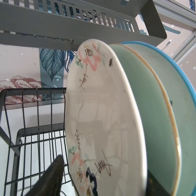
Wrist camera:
Q: Robot, how far up or down in your own frame do you need to shift to line up with the blue-rimmed plate at (194, 118) (centimeters)? Format: JSON Positive means up.
A: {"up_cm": 3.9}
Q: Find the left/right offset of the blue-rimmed plate at (194, 118) relative to the tips of the gripper. (Unit: centimeters) Format: JSON Count left as positive.
A: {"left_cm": -7.1}
